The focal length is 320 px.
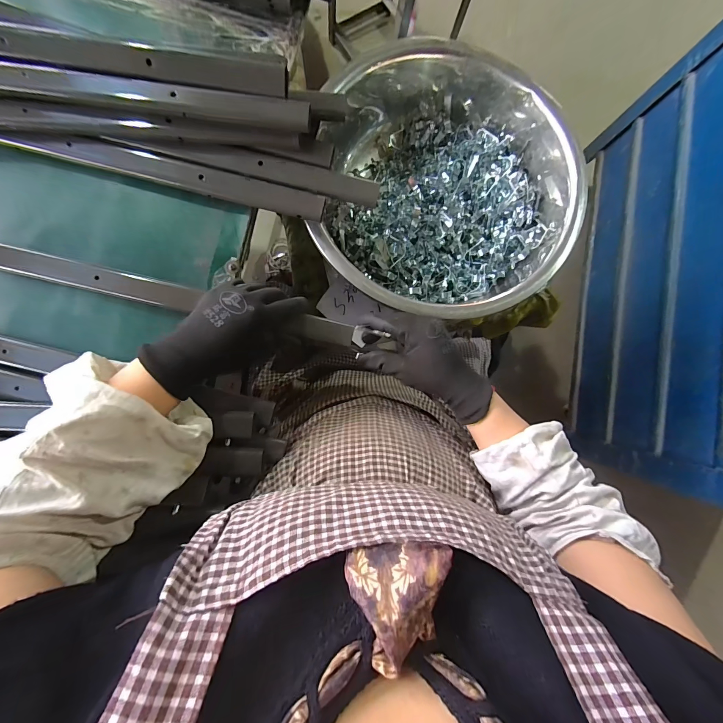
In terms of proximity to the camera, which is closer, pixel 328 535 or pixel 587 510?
pixel 328 535

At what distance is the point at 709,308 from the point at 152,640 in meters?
0.966

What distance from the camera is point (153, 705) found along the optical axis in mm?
132

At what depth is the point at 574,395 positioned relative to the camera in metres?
0.969

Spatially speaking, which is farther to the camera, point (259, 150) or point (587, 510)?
point (259, 150)

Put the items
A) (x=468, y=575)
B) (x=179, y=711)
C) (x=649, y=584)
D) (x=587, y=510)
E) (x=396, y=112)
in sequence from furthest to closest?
(x=396, y=112)
(x=587, y=510)
(x=649, y=584)
(x=468, y=575)
(x=179, y=711)

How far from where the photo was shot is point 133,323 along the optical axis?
355mm

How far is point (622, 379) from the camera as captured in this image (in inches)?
32.26

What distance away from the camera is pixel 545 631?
16.4 cm

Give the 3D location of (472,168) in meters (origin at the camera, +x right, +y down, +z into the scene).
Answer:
(0.164, -0.285, 0.472)

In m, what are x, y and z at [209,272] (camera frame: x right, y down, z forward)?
(-0.175, -0.103, 0.369)

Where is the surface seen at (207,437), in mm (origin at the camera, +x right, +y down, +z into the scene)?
(-148, 73, 306)

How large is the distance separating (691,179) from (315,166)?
873 mm

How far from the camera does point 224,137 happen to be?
0.352 metres

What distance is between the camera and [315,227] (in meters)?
0.401

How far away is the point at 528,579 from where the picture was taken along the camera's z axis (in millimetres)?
181

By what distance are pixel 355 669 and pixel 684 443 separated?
829 millimetres

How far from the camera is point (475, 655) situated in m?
0.161

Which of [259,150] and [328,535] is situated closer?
[328,535]

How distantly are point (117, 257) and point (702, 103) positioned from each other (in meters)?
1.193

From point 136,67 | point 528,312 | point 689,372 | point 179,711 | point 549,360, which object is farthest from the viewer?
point 549,360

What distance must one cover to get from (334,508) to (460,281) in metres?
0.383

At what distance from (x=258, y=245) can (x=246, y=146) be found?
0.754 metres
